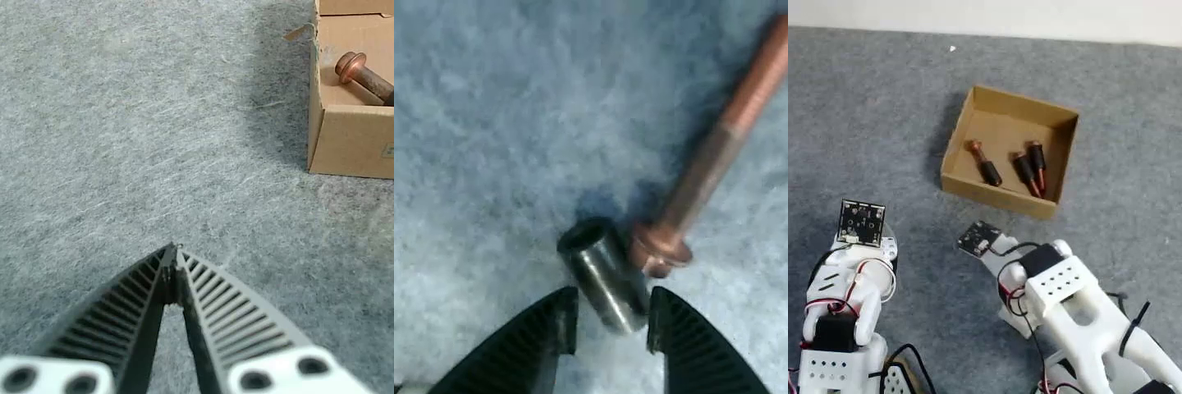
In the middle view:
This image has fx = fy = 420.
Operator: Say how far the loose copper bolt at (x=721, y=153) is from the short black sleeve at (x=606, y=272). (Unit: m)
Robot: 0.045 meters
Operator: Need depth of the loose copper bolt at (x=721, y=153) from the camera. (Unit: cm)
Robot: 11.1 centimeters
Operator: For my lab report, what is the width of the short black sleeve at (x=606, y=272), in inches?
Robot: 0.7 inches
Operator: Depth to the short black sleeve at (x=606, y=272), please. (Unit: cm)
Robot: 11.7 centimeters
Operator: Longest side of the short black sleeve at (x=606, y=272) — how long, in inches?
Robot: 1.5 inches
